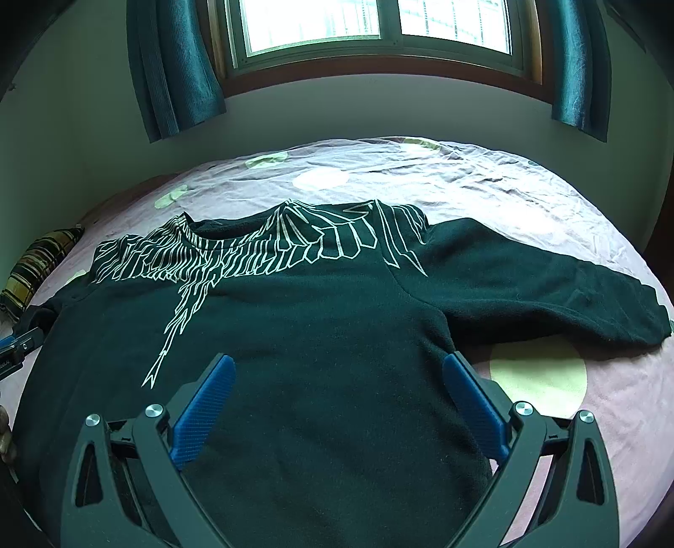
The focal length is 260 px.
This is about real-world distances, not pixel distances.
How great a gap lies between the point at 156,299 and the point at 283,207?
20.6 cm

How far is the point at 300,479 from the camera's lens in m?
0.123

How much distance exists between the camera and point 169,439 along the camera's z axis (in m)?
0.057

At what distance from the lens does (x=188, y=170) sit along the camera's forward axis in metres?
0.651

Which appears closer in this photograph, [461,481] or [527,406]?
[527,406]

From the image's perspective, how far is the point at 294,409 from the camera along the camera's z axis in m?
0.160

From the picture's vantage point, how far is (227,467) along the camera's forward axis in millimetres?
128

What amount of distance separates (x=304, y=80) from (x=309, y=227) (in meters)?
0.616

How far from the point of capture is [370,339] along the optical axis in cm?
18.8

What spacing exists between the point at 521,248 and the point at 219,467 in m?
0.357

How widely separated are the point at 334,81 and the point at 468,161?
1.514 ft

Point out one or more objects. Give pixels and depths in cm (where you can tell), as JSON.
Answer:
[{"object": "window", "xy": [379, 30]}, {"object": "sheet", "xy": [539, 380], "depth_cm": 14.9}]

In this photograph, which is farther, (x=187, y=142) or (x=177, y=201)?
(x=187, y=142)

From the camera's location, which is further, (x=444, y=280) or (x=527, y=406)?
(x=444, y=280)

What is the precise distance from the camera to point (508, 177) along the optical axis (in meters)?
0.436

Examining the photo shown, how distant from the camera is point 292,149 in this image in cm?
62.9

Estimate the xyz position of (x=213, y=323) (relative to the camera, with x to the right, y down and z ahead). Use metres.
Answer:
(-0.120, 0.040, 0.225)

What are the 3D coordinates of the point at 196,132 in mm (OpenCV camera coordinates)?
(-488, -511, 680)
